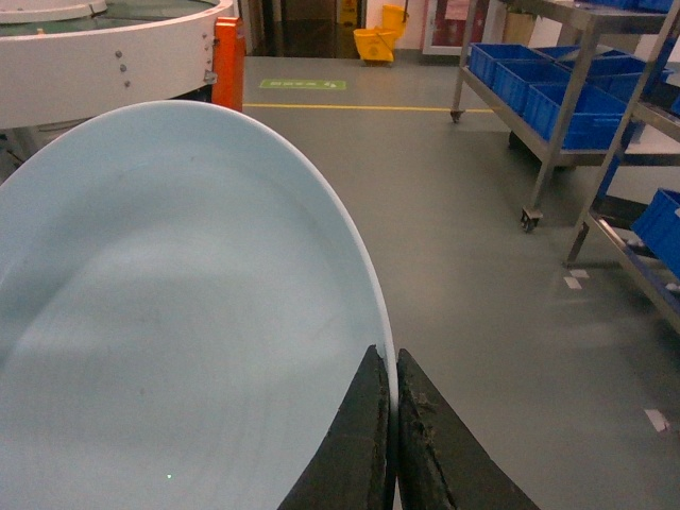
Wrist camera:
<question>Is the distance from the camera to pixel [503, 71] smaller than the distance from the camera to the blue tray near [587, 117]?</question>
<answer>no</answer>
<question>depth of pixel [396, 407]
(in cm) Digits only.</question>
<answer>8.5</answer>
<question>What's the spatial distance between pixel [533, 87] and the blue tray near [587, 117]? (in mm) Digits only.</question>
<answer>384</answer>
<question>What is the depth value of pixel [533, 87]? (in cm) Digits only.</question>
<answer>197.2</answer>
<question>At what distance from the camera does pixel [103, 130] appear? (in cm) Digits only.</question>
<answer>13.5</answer>
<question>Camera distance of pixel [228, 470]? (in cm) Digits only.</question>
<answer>11.4</answer>
